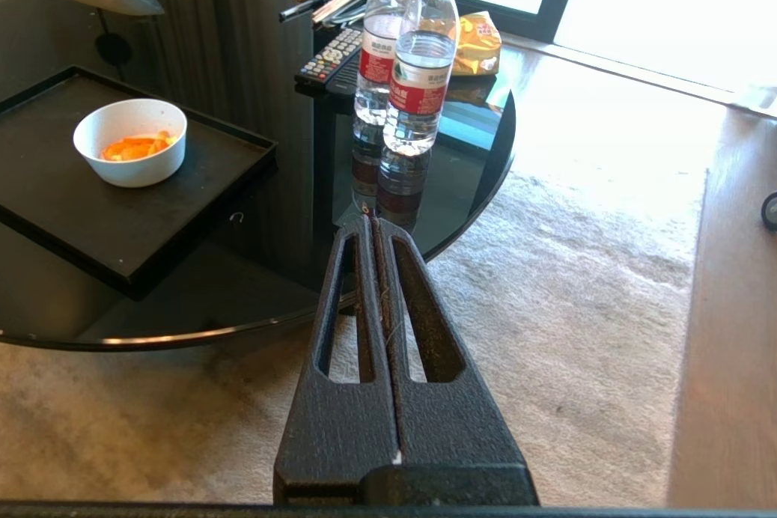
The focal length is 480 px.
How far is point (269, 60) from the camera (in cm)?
74.8
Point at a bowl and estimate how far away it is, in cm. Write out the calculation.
Position in the image: (138, 116)
Edge pixels: (73, 143), (185, 143)
Size in the image = 185 - 73 = 112 px
True size ≈ 12.2 cm
Distance = focal length * true size / size in the image = 480 * 12.2 / 112 = 52.3 cm
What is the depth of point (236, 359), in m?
0.876
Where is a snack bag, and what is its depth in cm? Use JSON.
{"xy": [480, 40], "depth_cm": 70.6}
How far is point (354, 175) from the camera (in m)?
0.568
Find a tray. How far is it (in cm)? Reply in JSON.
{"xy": [1, 159], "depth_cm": 55.6}
